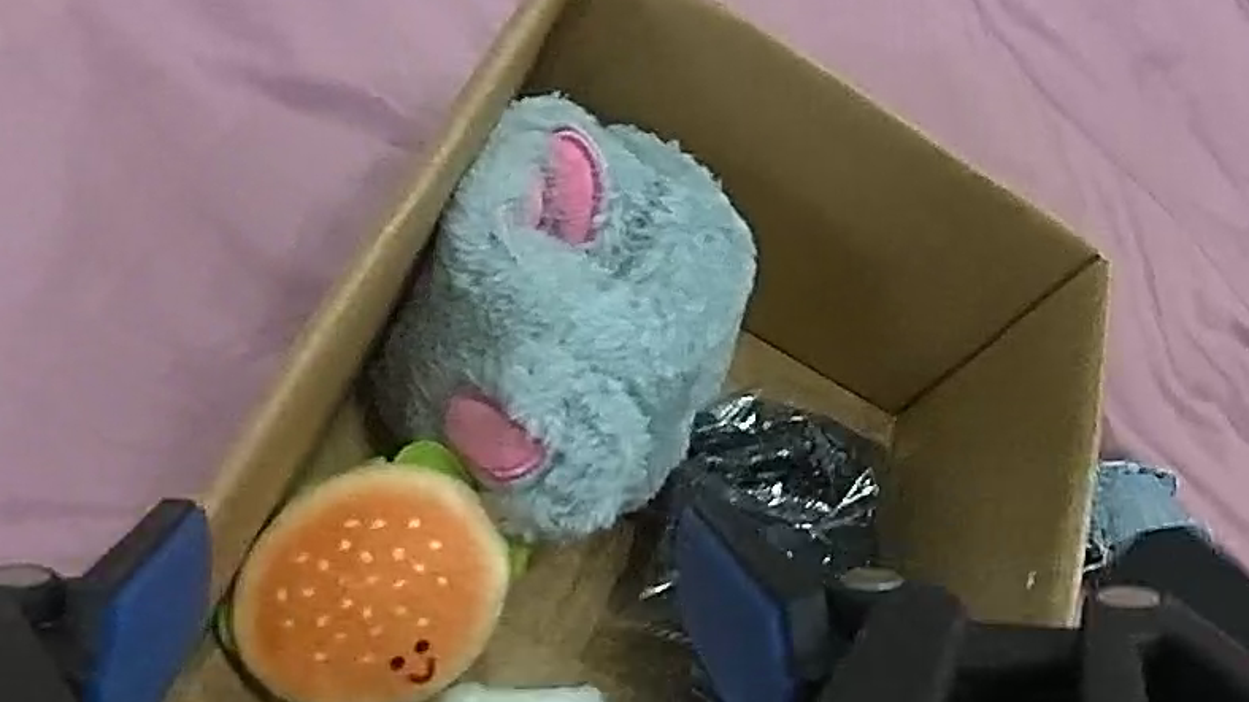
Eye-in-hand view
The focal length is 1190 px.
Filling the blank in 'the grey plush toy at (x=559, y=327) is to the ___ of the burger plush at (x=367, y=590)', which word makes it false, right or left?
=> Left
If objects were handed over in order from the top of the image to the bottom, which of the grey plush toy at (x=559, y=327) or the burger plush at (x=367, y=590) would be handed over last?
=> The burger plush
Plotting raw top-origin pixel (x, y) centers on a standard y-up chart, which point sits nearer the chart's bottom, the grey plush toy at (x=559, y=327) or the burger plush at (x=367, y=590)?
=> The grey plush toy
